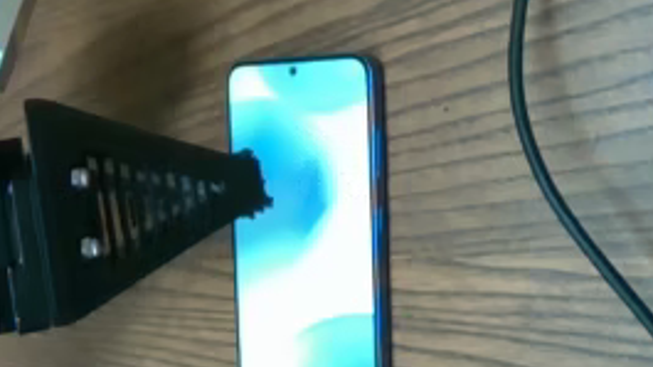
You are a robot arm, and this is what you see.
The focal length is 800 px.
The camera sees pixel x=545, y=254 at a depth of 27.8 cm.
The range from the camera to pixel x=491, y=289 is 29.1 cm.
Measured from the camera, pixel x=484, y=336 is 29.5 cm away.
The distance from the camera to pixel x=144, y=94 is 39.1 cm.
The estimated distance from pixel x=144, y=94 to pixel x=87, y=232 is 15.6 cm.
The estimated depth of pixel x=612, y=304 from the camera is 26.5 cm.
